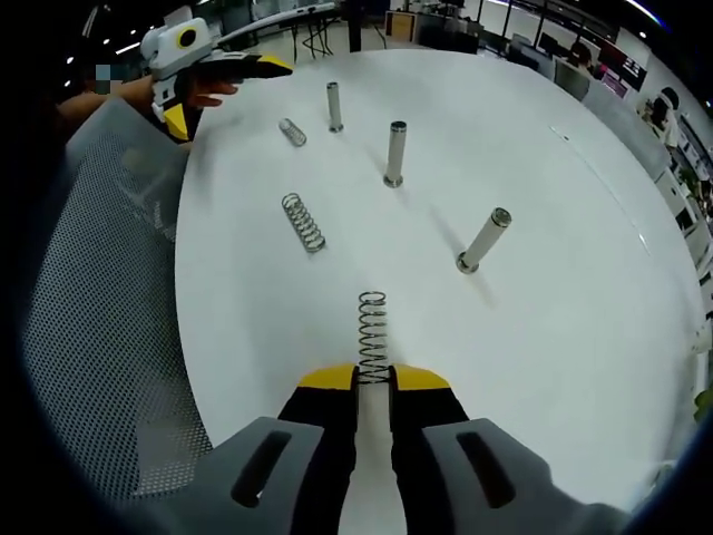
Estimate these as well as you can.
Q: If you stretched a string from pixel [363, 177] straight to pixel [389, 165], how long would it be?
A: 2.9 cm
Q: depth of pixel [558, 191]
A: 19.6 cm
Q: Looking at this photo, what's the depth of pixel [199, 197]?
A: 20.0 cm
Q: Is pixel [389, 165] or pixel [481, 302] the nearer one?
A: pixel [481, 302]
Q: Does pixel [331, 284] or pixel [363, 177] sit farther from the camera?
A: pixel [363, 177]
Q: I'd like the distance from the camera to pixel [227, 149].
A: 23.6 cm
